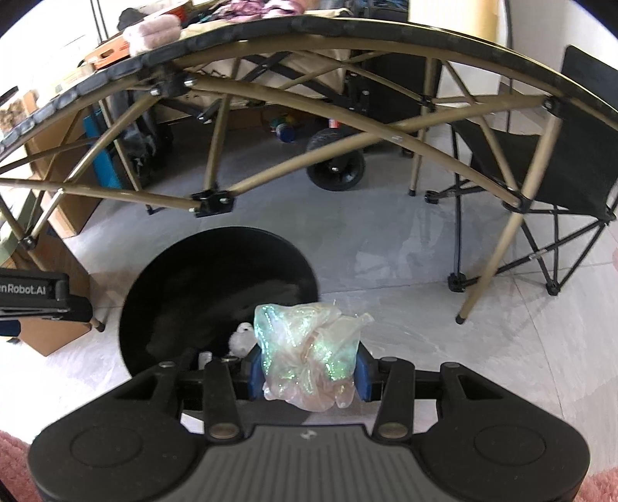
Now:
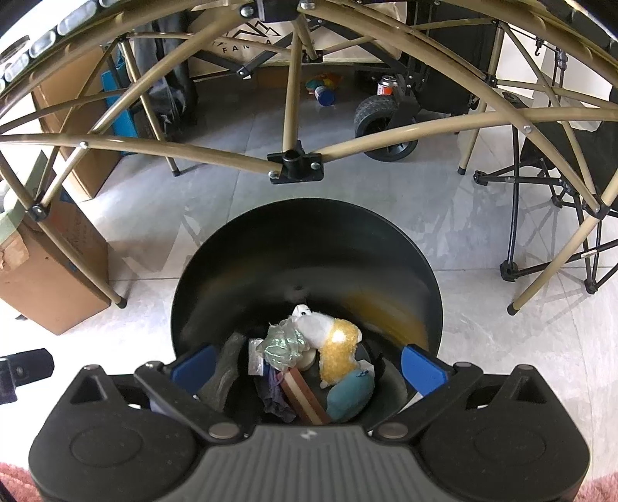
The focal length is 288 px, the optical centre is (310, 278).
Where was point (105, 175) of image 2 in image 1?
[88, 214]
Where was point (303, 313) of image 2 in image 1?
[246, 329]
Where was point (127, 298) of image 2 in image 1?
[105, 323]
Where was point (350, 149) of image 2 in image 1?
[250, 184]
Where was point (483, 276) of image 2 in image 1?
[428, 290]
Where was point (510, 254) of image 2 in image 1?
[456, 266]
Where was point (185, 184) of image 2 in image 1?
[158, 222]
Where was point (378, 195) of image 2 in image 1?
[327, 223]
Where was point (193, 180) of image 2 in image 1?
[165, 218]
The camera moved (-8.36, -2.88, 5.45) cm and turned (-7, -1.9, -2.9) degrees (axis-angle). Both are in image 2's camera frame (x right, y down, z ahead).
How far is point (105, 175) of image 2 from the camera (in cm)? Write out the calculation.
Same point in image 1: (88, 214)
Lens distortion: too large to triangulate
Depth ≈ 77.8 cm
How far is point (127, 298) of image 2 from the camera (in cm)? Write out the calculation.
Same point in image 1: (105, 323)
Lens distortion: too large to triangulate
Depth ≈ 54.0 cm
